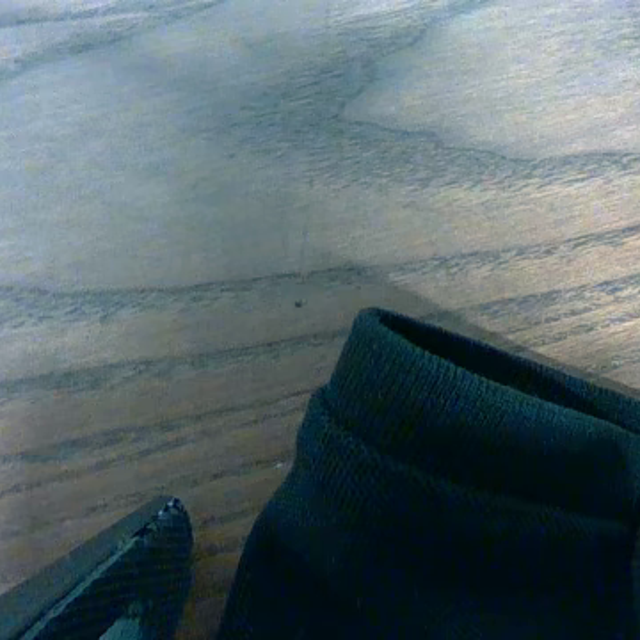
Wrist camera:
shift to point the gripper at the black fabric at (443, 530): Right 8 millimeters; down 3 millimeters
